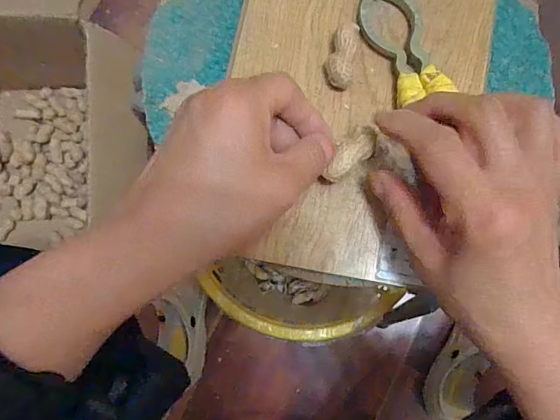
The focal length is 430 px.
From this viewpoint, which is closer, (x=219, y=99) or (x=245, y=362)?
(x=219, y=99)

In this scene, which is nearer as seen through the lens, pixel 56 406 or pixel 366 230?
pixel 366 230

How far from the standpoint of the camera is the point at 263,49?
0.28 m

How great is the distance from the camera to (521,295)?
0.19 meters

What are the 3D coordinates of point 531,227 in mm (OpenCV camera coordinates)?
(113, 8, 186)

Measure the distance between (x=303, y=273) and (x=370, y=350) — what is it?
0.48 meters

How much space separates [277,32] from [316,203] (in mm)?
118

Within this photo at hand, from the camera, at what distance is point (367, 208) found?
0.26 m

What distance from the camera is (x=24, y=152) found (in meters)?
0.65

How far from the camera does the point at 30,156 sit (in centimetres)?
64.7

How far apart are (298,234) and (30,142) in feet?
1.77

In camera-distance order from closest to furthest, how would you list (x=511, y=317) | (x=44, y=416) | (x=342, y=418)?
(x=511, y=317)
(x=44, y=416)
(x=342, y=418)

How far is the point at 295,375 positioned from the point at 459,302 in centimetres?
55.1

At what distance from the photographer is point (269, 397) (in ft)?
2.29

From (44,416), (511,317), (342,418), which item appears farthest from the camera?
(342,418)

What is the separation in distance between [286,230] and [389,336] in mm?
496

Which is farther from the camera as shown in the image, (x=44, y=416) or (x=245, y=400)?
(x=245, y=400)

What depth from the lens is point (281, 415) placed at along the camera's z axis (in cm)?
69.2

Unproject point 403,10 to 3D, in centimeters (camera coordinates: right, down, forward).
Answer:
(8.1, -13.1, 27.7)

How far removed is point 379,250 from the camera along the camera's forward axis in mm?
259

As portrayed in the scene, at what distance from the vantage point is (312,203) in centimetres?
26.6

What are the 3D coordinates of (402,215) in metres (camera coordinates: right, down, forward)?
(0.067, 0.003, 0.228)

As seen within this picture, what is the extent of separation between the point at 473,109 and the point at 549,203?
0.06 metres
